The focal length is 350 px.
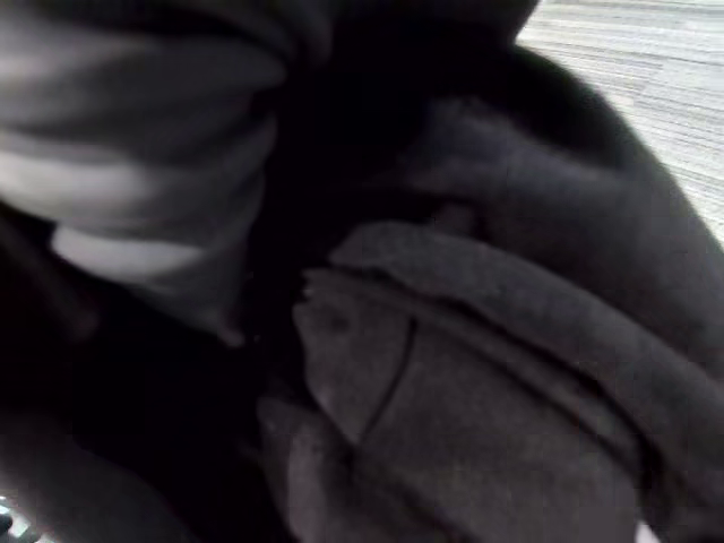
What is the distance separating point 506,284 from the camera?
74 millimetres

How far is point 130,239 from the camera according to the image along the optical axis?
7.7cm

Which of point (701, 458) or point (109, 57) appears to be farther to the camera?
point (701, 458)

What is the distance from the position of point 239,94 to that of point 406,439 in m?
0.076

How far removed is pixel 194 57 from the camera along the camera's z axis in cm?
5.6

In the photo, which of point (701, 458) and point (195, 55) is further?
point (701, 458)

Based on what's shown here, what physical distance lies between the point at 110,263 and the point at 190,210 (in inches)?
0.92

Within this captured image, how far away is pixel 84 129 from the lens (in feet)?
0.188

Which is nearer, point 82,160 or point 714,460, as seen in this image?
point 82,160

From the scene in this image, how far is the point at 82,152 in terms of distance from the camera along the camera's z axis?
0.061 meters

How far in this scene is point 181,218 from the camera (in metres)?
0.074

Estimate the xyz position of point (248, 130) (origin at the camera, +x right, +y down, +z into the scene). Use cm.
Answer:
(-2.1, -3.3, 7.2)

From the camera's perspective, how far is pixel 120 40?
0.166 ft

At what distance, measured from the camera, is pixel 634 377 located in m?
0.077

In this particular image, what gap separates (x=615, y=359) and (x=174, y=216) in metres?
0.098

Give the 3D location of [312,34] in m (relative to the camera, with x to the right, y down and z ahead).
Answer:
(-0.008, -0.047, 0.065)

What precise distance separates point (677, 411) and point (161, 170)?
12.0 centimetres

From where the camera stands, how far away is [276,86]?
0.067 meters

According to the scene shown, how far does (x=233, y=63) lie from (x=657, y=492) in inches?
5.10

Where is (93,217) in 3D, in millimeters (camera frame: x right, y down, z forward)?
(-51, -15, 70)
